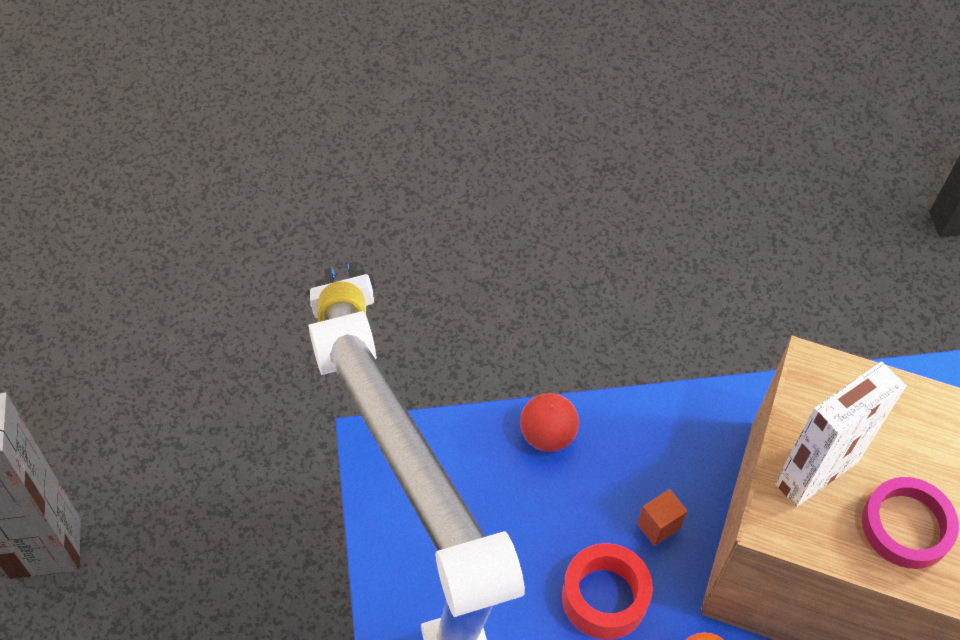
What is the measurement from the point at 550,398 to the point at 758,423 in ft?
0.908

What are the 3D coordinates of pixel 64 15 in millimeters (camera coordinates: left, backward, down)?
(1065, -3280, -780)

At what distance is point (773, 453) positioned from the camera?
4.957 feet

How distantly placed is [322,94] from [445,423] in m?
1.582

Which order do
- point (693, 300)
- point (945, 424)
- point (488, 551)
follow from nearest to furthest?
point (488, 551), point (945, 424), point (693, 300)

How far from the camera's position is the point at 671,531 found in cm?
168.9

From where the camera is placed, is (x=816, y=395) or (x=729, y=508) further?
(x=729, y=508)

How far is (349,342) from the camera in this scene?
1462mm

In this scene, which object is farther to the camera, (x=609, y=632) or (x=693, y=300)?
(x=693, y=300)

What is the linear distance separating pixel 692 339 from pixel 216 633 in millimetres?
1177

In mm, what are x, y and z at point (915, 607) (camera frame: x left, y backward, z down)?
(-484, -1422, 319)

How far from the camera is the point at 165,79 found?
3.172m

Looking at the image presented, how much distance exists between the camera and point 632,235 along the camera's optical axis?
9.698ft

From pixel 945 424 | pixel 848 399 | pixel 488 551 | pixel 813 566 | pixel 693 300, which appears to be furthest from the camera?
pixel 693 300

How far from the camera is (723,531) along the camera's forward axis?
1691mm

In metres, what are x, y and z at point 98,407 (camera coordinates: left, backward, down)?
(0.799, -2.679, 0.183)

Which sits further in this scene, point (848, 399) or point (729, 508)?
point (729, 508)

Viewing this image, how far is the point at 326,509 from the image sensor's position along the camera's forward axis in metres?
2.570

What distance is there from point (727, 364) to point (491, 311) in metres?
0.528

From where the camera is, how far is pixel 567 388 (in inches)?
107.67

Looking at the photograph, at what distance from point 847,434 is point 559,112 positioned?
1.920 m

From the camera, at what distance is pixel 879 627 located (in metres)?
1.495

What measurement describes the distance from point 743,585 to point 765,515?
114 mm
